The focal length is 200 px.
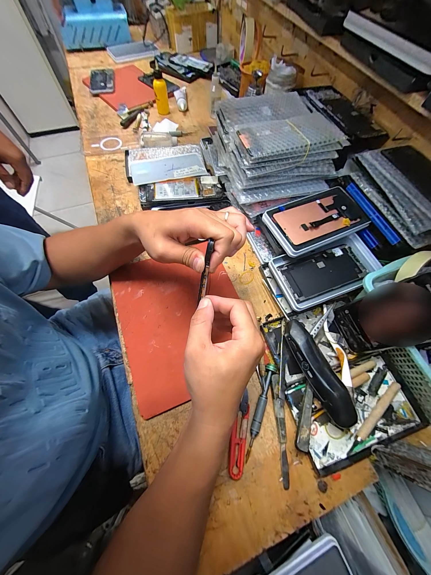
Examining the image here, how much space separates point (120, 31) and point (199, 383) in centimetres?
114.8

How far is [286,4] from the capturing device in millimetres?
414

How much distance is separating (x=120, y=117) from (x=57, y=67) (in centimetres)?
146.6

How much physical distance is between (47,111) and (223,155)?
1.70 m

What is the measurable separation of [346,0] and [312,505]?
0.81 m

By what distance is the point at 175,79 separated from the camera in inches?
26.82

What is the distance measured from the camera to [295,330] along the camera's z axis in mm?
309

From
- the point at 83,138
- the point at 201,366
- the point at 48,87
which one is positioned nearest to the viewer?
the point at 201,366

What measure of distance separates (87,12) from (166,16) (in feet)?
0.83

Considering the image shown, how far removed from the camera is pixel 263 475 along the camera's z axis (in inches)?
10.30

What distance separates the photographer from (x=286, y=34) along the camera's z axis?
1.652 ft

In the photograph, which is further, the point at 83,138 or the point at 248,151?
the point at 83,138

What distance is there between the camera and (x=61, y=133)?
1.43m

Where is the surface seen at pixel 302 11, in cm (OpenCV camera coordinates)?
(17.2, -54.8, 40.0)

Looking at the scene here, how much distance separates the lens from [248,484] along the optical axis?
25.8 cm

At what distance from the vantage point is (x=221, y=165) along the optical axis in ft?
1.41

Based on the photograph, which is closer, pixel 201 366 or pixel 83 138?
pixel 201 366

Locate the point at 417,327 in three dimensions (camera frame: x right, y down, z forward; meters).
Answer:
(0.250, 0.050, 0.248)

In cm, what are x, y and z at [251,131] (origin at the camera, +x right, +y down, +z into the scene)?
(6.0, -26.1, 33.6)

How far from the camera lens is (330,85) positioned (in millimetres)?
444

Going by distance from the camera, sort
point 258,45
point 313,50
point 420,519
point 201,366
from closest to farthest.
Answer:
point 201,366
point 420,519
point 313,50
point 258,45

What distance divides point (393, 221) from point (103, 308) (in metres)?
0.62

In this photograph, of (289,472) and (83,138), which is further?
(83,138)
